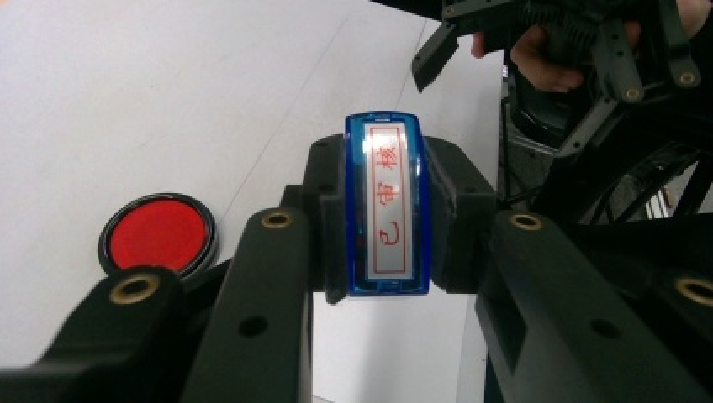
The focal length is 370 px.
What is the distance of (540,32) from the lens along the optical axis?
236mm

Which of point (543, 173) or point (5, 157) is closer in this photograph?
point (5, 157)

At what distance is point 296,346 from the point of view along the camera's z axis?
50 mm

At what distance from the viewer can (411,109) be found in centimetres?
36.1

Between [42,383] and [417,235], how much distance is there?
7.1cm

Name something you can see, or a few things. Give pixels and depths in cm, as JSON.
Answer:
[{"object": "blue stamp", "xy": [387, 205], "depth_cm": 8.5}]

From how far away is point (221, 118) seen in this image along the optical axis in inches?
12.30

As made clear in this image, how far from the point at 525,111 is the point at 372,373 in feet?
2.396

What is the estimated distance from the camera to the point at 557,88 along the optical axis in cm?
23.6

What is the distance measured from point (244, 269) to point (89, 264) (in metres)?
0.220

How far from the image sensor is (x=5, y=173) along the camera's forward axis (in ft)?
0.822

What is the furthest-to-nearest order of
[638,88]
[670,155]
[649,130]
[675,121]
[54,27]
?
[670,155]
[54,27]
[649,130]
[675,121]
[638,88]

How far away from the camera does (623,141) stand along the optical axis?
34.9 centimetres

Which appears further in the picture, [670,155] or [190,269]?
[670,155]

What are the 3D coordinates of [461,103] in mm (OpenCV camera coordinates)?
(110, -104, 383)

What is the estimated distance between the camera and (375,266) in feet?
0.295

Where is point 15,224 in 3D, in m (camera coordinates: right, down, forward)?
(-0.218, 0.014, 0.232)

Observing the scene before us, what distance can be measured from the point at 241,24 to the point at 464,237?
1.305ft
